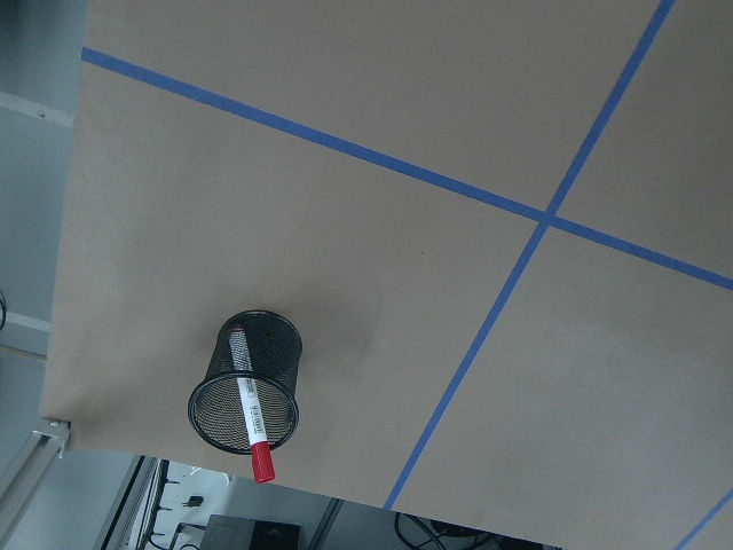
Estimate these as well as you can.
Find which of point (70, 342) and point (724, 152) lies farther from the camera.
point (70, 342)
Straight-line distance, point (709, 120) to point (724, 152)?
0.034 metres
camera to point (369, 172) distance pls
0.449 metres
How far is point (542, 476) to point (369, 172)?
0.420 metres
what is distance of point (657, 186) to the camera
0.461 metres
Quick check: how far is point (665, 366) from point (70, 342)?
0.603 metres
